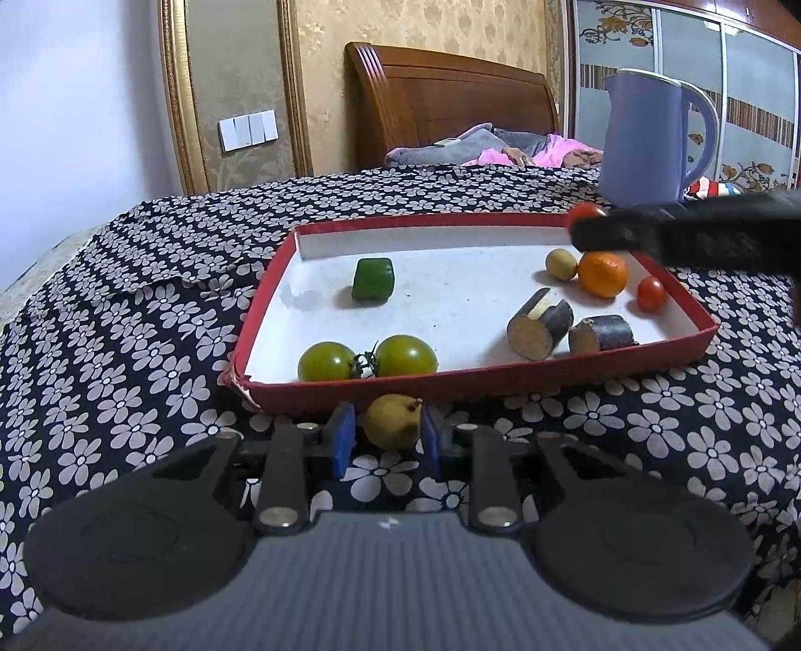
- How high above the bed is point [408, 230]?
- 1 inch
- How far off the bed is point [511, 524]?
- 4 inches
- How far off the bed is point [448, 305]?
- 0 inches
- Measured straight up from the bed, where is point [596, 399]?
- 0 inches
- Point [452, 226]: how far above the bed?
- 1 inch
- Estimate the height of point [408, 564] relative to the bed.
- 4 inches
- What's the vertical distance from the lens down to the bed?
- 6 inches
